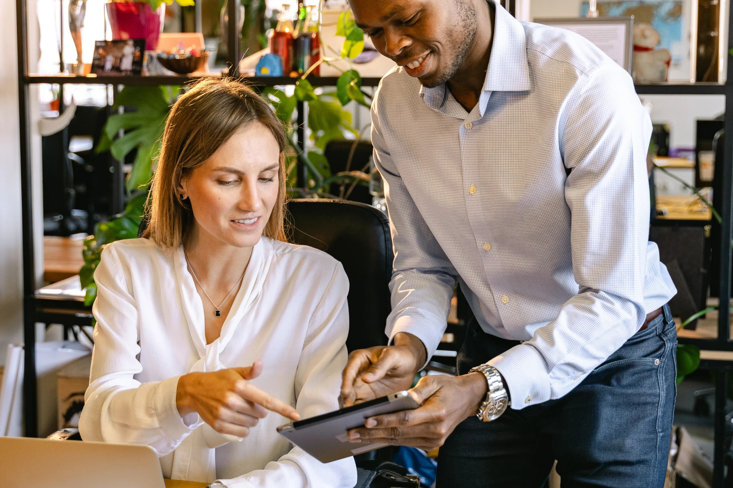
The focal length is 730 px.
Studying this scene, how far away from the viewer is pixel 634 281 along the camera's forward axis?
1259 millimetres

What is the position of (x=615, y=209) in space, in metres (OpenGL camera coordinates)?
(0.43, 0.06, -1.26)

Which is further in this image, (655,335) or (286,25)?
(286,25)

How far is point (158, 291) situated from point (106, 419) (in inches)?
11.8

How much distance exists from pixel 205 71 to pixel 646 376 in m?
1.78

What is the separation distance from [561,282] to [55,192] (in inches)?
191

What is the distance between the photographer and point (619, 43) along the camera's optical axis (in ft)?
6.88

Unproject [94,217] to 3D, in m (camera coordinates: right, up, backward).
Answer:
(-2.13, 0.21, -5.71)

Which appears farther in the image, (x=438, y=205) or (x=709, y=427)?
(x=709, y=427)

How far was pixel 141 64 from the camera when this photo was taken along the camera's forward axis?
2.51 metres

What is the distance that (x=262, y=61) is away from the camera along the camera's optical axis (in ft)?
7.82

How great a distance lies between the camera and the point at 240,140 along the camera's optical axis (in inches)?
58.7

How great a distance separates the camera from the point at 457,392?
114 centimetres

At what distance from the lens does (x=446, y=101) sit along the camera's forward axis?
1467 mm

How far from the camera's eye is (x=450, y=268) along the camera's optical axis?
64.3 inches

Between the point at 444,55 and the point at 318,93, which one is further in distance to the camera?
the point at 318,93

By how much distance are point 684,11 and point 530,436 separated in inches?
282

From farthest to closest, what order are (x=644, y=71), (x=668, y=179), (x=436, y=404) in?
1. (x=668, y=179)
2. (x=644, y=71)
3. (x=436, y=404)

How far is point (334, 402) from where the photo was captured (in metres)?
1.39

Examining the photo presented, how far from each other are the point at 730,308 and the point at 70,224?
14.8 ft

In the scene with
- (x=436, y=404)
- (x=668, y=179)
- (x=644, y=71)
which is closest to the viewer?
(x=436, y=404)

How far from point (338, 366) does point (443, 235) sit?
1.14ft

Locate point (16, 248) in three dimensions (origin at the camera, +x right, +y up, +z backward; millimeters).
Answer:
(-1316, -15, -2750)
